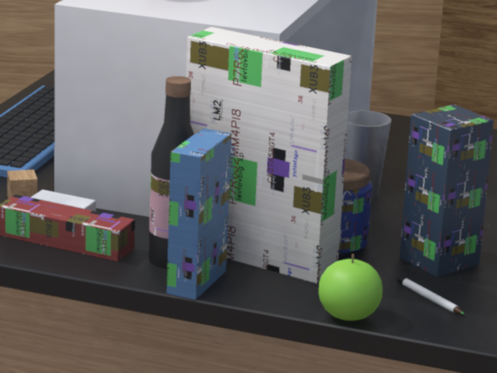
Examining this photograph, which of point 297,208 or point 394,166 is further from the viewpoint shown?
point 394,166

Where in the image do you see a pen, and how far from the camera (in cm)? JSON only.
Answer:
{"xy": [429, 294], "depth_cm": 203.1}

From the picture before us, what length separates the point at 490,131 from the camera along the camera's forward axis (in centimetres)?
207.3

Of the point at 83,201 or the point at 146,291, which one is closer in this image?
the point at 146,291

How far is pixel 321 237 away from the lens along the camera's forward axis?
2.048 m

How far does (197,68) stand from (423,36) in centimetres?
297.2

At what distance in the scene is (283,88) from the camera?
2.007 meters

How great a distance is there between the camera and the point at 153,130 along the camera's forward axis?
219.5 cm

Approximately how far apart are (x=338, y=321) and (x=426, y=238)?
0.194 meters

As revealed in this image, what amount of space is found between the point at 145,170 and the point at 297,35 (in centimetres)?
51.1

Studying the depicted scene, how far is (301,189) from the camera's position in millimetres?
2035

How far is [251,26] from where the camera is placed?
6.959ft

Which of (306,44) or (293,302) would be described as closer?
(293,302)

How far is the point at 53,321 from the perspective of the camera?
12.670ft

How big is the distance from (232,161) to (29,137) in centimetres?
48.2

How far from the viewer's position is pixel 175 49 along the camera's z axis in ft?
7.046

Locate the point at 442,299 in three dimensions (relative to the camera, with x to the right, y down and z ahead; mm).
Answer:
(227, 132, 2016)

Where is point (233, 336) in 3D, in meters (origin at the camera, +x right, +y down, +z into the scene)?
(-0.034, 0.333, 3.831)
